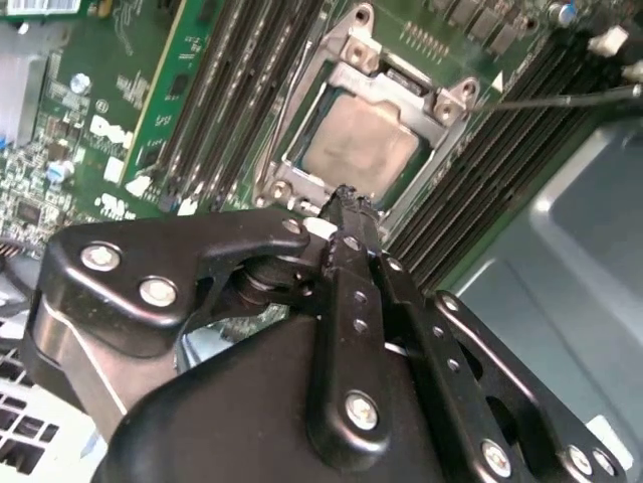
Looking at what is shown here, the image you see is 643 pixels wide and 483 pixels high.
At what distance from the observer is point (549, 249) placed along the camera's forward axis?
18.0 centimetres

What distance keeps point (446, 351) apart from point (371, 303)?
0.020 m

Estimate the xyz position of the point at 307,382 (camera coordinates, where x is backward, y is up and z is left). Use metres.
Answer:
(-0.070, -0.025, 0.002)

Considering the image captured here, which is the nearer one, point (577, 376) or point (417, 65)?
point (577, 376)

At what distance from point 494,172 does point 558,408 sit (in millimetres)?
126

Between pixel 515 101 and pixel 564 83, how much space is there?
20mm

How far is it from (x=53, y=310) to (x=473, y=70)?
0.173 metres

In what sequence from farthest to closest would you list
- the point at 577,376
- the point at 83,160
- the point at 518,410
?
1. the point at 83,160
2. the point at 577,376
3. the point at 518,410

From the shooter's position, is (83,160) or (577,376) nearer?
(577,376)

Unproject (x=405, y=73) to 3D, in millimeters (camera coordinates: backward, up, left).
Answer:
(-167, 70, -36)

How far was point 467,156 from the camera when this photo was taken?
0.188 m

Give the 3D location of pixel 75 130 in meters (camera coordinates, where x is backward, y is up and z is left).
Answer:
(-0.182, 0.050, 0.112)

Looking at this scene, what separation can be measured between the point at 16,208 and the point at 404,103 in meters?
0.201

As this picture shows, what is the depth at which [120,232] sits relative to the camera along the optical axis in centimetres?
7.6

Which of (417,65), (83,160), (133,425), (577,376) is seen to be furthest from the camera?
(83,160)

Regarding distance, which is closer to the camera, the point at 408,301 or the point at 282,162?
the point at 408,301

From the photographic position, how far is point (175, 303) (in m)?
0.069

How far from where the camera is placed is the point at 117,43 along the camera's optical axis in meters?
0.164

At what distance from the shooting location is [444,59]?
0.549 feet

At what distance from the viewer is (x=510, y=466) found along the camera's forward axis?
0.066 meters

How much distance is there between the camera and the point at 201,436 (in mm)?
53

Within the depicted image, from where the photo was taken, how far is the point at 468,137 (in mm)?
185

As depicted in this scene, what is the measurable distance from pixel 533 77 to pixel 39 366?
0.650 feet
